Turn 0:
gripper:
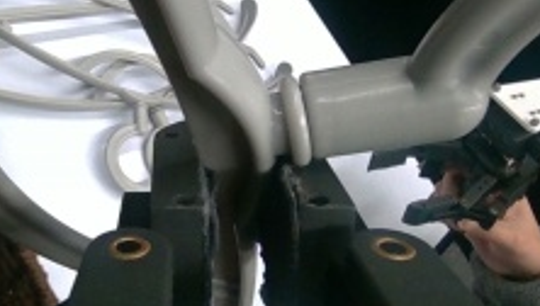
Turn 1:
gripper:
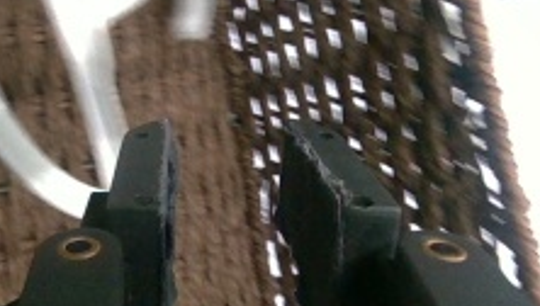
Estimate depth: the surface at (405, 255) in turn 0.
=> approx. 7.6 cm
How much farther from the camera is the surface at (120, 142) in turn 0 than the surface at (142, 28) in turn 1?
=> 20.9 cm
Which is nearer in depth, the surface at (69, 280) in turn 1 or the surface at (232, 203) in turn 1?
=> the surface at (69, 280) in turn 1
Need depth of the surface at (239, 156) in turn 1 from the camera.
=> approx. 24.6 cm
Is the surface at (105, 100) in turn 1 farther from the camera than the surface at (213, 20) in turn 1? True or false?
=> false
